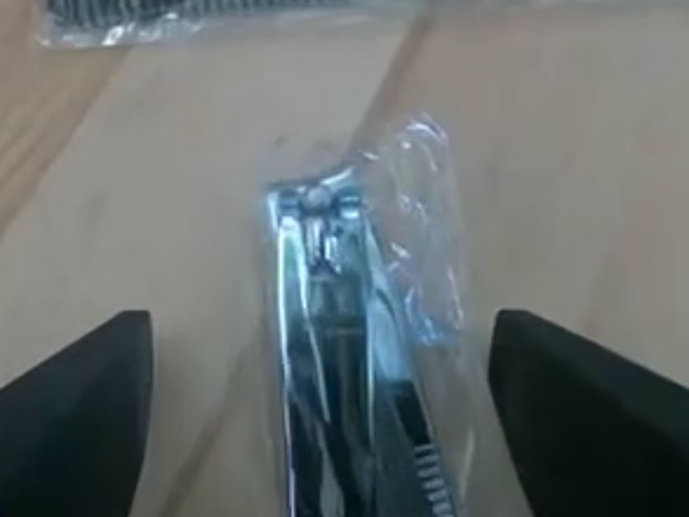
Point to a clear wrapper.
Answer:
(360,395)

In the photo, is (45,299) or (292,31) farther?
(292,31)

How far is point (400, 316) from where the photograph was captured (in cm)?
11.5

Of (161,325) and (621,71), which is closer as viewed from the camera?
(161,325)

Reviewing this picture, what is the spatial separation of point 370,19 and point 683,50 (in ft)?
0.179

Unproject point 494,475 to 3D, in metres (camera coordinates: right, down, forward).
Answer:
(0.020, 0.029, 0.107)

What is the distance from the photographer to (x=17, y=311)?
112 millimetres

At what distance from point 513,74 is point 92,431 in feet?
0.307

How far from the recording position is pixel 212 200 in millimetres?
121

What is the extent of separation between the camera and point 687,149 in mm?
129

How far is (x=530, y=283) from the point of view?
11.8 cm

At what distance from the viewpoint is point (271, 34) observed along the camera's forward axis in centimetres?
13.4

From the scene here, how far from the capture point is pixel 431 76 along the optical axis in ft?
0.434

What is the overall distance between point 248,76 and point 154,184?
26mm

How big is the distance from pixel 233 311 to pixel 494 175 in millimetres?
47

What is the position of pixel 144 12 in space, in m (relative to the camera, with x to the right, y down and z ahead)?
(-0.037, -0.045, 0.134)

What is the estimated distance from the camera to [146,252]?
0.117 meters
